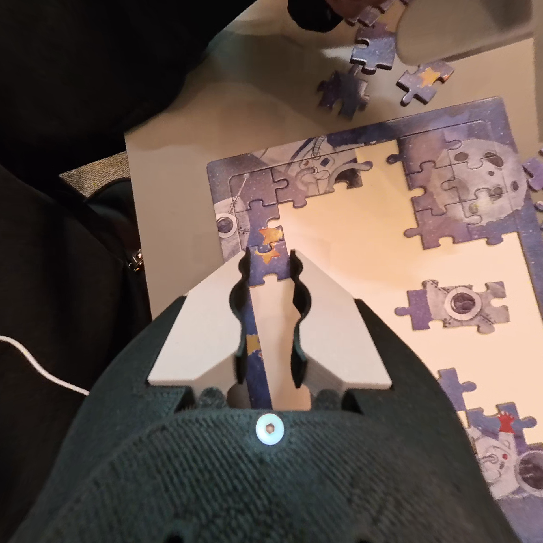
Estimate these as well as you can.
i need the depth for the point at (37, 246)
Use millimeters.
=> 155 millimeters or so.
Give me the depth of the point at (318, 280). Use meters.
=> Roughly 0.104 meters from the viewpoint.
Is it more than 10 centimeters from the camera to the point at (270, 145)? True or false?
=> True.
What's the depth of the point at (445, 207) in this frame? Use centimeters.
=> Looks like 15.9 centimeters.
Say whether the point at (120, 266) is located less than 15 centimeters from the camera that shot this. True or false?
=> False.
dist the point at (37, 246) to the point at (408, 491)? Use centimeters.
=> Around 22.4 centimeters, point to point.
